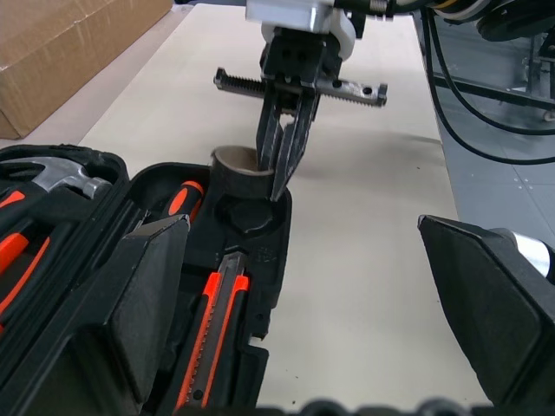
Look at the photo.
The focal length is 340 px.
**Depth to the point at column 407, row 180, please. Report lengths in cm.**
~32.4 cm

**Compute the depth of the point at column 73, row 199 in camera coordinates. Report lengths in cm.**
~27.8 cm

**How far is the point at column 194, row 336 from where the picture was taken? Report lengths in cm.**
~20.7 cm

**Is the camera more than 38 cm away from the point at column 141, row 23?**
yes

